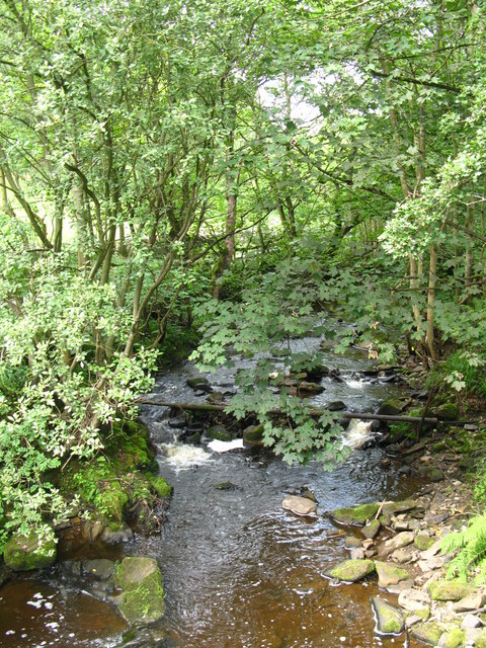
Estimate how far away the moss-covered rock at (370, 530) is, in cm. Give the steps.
Edges: (373, 519), (373, 539)
True size ≈ 28.1 cm
Size in pixels = 539 - 519 = 20 px
Focal length ≈ 510 px
Distance from the camera = focal length · true size / size in pixels = 510 · 28.1 / 20 = 716.5 cm
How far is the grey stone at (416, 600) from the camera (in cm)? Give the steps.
Edges: (397, 600), (430, 600)
True size ≈ 37.8 cm
Size in pixels = 430 - 397 = 33 px
Distance from the camera = focal length · true size / size in pixels = 510 · 37.8 / 33 = 584.2 cm
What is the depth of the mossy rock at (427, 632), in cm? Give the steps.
Edges: (411, 628), (437, 643)
True size ≈ 32.0 cm
Size in pixels = √((437 - 411)² + (643 - 628)²) = 30 px
Distance from the camera = focal length · true size / size in pixels = 510 · 32.0 / 30 = 544.0 cm
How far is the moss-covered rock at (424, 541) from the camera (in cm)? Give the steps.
Edges: (414, 540), (434, 540)
True size ≈ 28.1 cm
Size in pixels = 434 - 414 = 20 px
Distance from the camera = focal length · true size / size in pixels = 510 · 28.1 / 20 = 716.5 cm
